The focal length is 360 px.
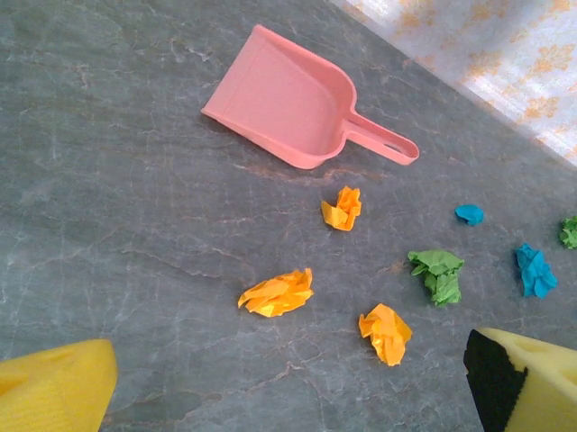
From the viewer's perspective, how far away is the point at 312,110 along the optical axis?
0.375 meters

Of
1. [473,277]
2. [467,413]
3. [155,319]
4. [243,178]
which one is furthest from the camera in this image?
[473,277]

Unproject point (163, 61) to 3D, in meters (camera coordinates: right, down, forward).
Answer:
(-0.106, -0.137, 0.311)

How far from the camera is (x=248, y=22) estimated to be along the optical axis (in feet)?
1.253

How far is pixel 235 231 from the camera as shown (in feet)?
0.927

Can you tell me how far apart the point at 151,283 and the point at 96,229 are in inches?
2.01

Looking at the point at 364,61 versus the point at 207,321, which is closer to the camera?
the point at 207,321

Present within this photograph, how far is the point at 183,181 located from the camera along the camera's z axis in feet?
0.909

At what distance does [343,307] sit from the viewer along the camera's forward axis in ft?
0.999

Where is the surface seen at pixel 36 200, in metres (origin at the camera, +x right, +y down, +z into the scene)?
(-0.158, -0.011, 0.224)

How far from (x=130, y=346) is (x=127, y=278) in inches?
1.70

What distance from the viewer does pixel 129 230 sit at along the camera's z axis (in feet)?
0.801

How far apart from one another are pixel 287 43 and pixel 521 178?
16.82 inches

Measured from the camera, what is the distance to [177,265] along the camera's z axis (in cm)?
25.1

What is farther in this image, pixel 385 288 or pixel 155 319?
pixel 385 288

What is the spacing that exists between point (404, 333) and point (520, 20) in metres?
0.477

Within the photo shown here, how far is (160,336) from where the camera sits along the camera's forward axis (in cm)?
22.9

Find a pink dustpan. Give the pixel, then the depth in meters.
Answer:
(288, 99), 0.363 meters
